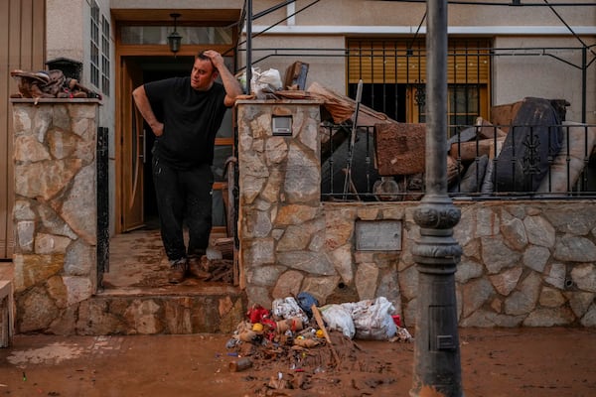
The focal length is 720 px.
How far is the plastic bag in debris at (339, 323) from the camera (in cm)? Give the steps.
Opposite edges: (320, 307), (353, 337)
Real size ≈ 36.3 cm
Apparent size = √((353 − 320)² + (337 − 307)²) = 45 px
Depth = focal length × real size / apparent size = 720 × 36.3 / 45 = 580.8 cm
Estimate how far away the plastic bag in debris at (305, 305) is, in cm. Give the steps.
Opposite edges: (296, 295), (312, 316)
Real size ≈ 22.4 cm
Apparent size = √((312 − 296)² + (316 − 295)²) = 26 px
Depth = focal length × real size / apparent size = 720 × 22.4 / 26 = 620.3 cm
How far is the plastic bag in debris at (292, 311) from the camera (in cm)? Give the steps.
Opposite edges: (271, 310), (306, 315)
Real size ≈ 29.8 cm
Apparent size = √((306 − 271)² + (315 − 310)²) = 35 px
Depth = focal length × real size / apparent size = 720 × 29.8 / 35 = 613.0 cm
